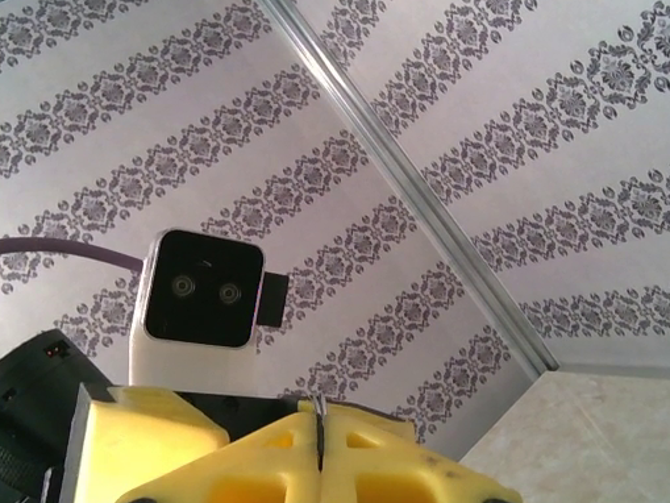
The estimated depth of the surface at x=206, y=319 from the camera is 19.6 centimeters.
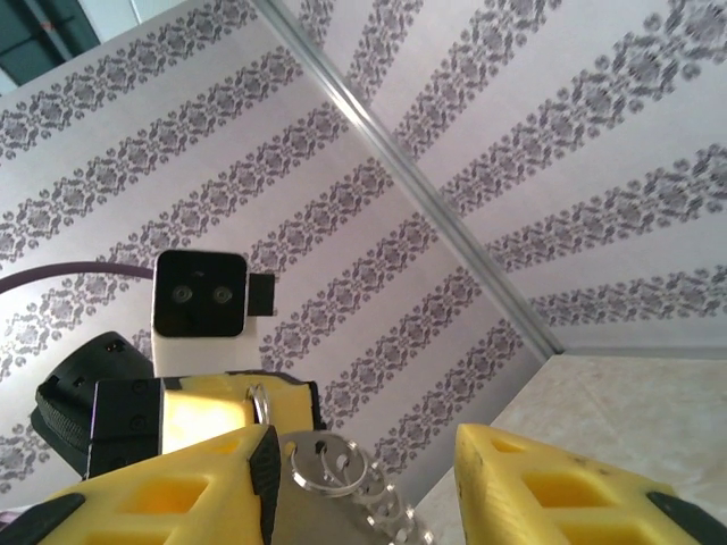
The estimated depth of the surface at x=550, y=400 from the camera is 71.3 centimeters.
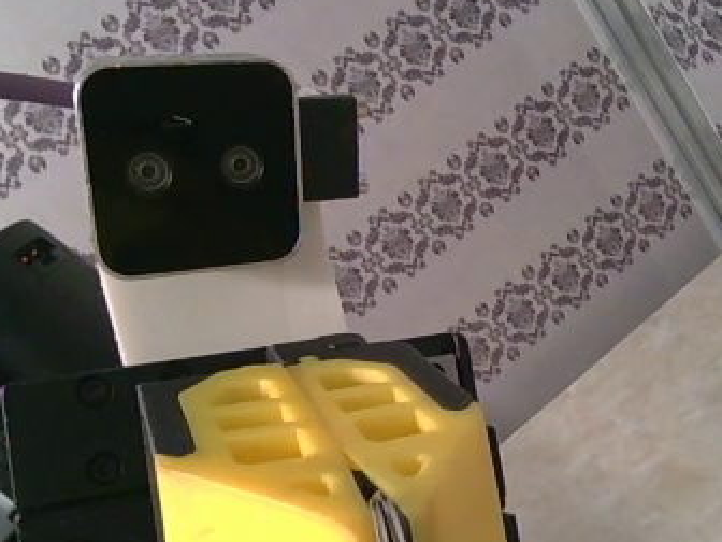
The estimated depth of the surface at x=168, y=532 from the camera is 11.6 centimeters.
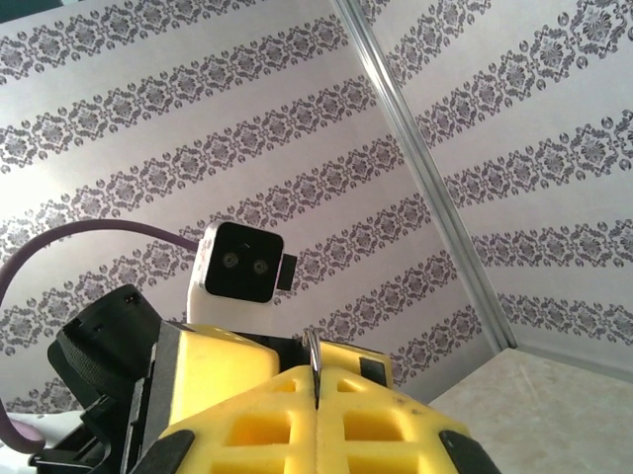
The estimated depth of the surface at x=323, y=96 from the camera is 77.7 centimeters.
